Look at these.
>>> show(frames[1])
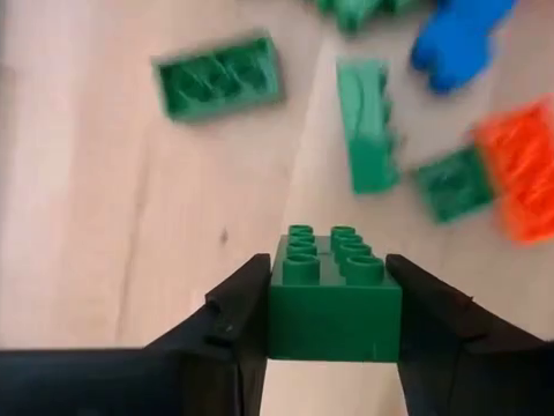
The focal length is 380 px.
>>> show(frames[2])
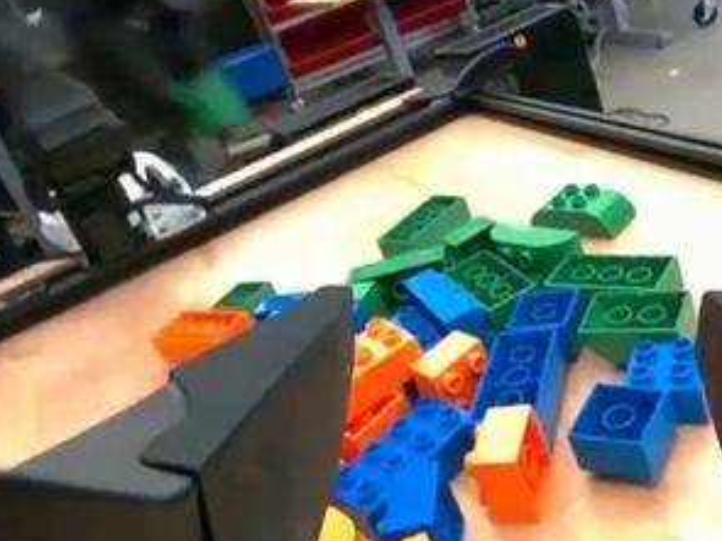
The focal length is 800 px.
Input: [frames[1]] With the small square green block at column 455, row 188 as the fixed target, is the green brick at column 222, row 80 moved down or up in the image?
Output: down
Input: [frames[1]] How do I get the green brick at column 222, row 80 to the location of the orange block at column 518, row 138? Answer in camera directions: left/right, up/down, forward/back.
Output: 5.7 inches to the right; 1.4 inches down; 0.9 inches back
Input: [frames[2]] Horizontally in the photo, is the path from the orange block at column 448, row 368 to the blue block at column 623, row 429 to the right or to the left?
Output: right
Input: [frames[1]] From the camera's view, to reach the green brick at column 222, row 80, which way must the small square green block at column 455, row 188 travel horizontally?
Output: left
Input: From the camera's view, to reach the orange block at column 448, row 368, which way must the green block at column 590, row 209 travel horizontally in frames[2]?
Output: left
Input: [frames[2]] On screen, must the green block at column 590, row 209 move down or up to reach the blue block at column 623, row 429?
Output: down
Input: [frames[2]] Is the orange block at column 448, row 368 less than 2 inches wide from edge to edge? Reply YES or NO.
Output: YES
